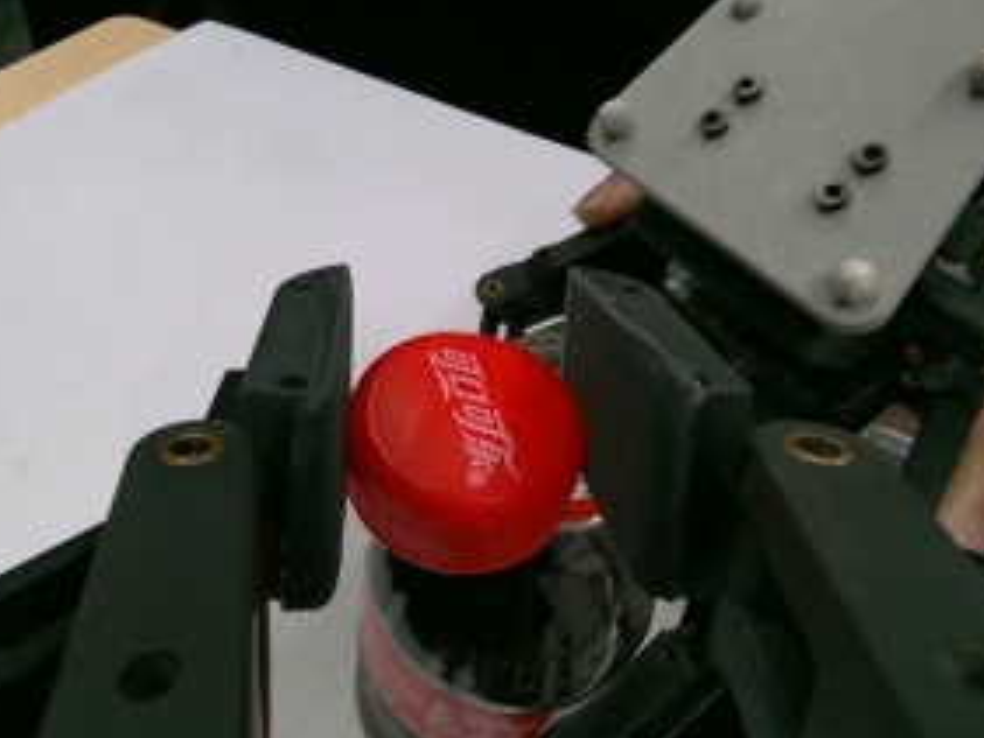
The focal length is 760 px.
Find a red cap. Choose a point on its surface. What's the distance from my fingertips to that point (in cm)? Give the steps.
Where the fingertips would meet: at (474, 339), depth ≈ 11.2 cm
Red cap: at (463, 417), depth ≈ 9.6 cm
Forward = object depth - fingertip depth = 9.6 - 11.2 = -1.6 cm
Right of the fingertips ≈ -0.3 cm
Down from the fingertips ≈ 1.0 cm
Distance = √(forward² + right² + down²) = √((-1.6)² + (-0.3)² + 1.0²) = 1.9 cm
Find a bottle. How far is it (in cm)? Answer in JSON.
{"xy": [506, 613], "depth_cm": 15.4}
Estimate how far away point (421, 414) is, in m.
0.096
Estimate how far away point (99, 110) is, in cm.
53.1
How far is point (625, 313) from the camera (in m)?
0.094
